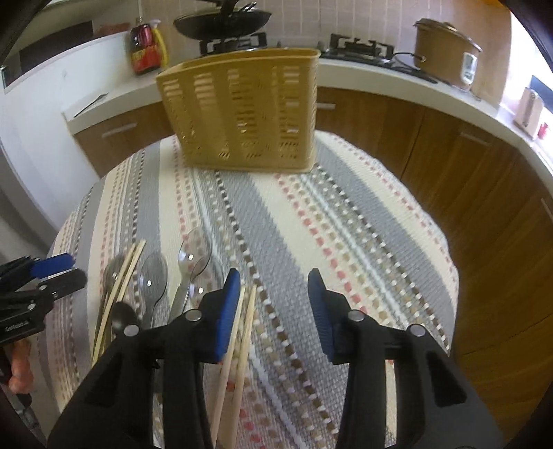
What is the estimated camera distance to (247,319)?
0.158 metres

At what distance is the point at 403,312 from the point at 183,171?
0.320m

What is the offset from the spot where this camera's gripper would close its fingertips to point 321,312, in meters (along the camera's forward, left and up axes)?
(-0.037, -0.020, -0.004)

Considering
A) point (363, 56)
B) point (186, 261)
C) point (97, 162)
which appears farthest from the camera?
point (97, 162)

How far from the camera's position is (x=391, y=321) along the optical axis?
0.490 ft

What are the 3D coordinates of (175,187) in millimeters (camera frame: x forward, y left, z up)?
(265, 135, 50)

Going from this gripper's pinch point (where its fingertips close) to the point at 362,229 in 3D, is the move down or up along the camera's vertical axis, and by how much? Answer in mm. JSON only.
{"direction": "up", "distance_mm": 32}

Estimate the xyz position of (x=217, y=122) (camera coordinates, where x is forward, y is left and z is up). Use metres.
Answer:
(0.218, 0.066, 0.117)

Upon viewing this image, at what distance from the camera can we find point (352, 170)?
25.9cm

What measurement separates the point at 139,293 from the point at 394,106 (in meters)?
0.546

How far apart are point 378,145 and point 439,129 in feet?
0.601

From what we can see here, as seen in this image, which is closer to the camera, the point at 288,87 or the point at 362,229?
the point at 288,87

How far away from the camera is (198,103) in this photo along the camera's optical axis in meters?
0.199

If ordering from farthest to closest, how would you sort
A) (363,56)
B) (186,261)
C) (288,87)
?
(363,56) > (186,261) > (288,87)

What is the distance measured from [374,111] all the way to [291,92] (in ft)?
1.010

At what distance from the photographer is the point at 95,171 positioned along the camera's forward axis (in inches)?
21.14

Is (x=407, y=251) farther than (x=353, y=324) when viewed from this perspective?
Yes

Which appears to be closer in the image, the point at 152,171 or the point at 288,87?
the point at 288,87

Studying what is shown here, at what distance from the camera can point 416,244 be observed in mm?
189

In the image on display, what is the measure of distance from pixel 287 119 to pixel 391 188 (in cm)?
15.2

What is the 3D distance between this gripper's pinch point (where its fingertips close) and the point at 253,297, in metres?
0.052

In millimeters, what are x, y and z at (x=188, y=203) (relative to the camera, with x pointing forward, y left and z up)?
(245, 106, 25)

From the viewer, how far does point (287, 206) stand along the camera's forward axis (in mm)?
231

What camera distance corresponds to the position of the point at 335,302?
0.090 m

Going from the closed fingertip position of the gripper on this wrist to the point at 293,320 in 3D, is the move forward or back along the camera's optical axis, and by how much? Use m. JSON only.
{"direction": "forward", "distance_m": 0.031}

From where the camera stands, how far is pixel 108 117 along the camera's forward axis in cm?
37.9

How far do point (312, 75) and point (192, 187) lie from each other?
0.645 ft
